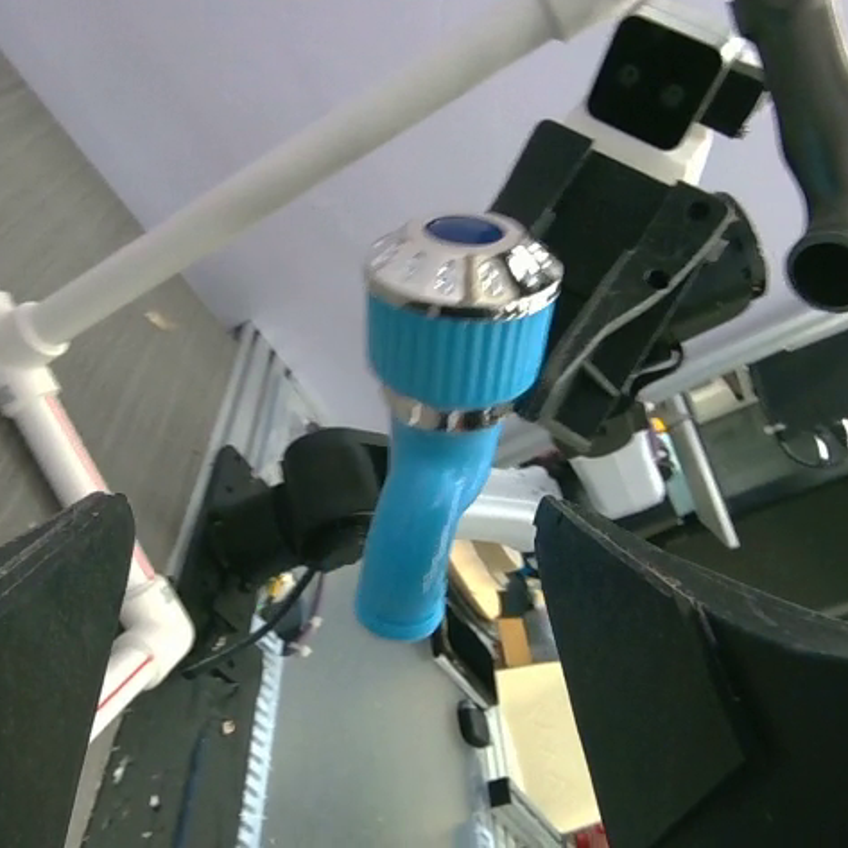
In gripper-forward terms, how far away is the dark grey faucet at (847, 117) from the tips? 2.4 inches.
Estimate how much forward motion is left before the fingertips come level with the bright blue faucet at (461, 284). 0.8 inches.
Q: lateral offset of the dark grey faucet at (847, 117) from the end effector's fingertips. Right: 4.3 inches.
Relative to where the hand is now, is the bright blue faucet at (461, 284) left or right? Right.
